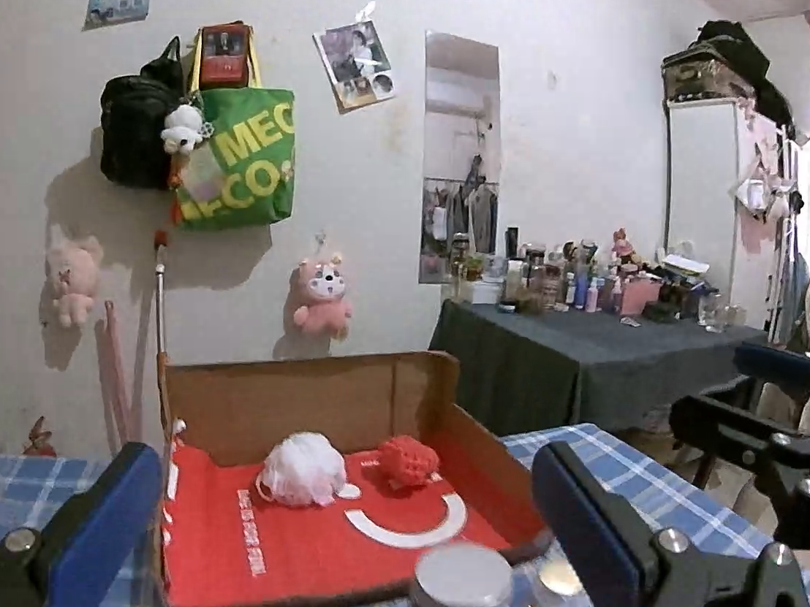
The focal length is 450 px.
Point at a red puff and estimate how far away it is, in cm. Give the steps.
Position in the image: (407, 458)
Endpoints: (395, 482), (418, 441)
Apparent size = sqrt((418 - 395)^2 + (482 - 441)^2) = 47 px
Real size ≈ 5.4 cm
Distance = focal length * real size / apparent size = 450 * 5.4 / 47 = 51.7 cm
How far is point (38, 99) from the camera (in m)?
1.027
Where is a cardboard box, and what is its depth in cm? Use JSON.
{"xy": [236, 412], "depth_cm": 52.0}
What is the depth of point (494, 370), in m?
1.199
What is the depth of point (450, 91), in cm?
135.0
